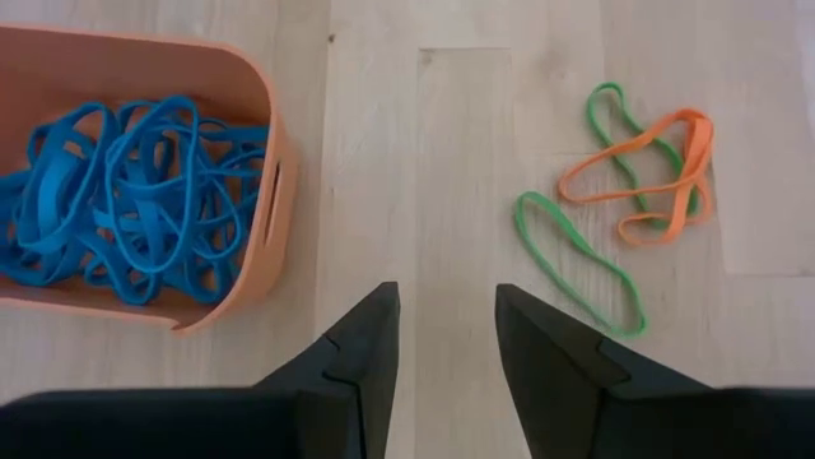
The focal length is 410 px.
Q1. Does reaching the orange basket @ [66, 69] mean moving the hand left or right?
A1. left

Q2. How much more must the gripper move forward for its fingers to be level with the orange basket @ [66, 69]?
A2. 8.7 centimetres

